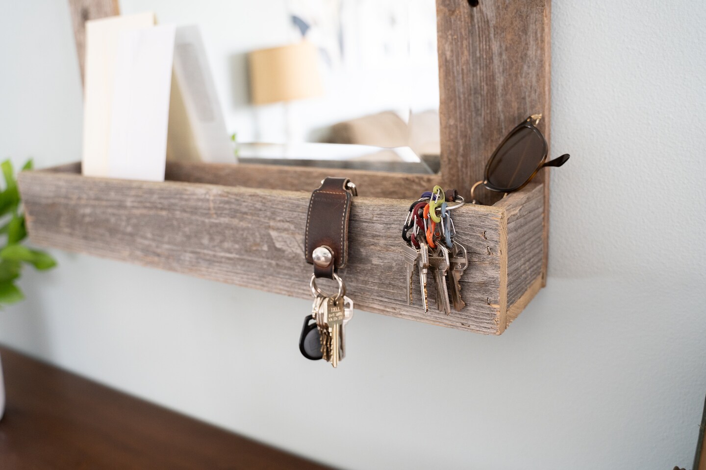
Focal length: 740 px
| the bunch of keys near [434, 248] width (real) | 4.9 centimetres |
| the key near [423, 272] major axis length | 5.6 centimetres |
| farther from lens, the bunch of keys near [434, 248] or the reclaimed wood plank near [258, 240] | The reclaimed wood plank |
| the bunch of keys near [434, 248] span | 9.5 centimetres |
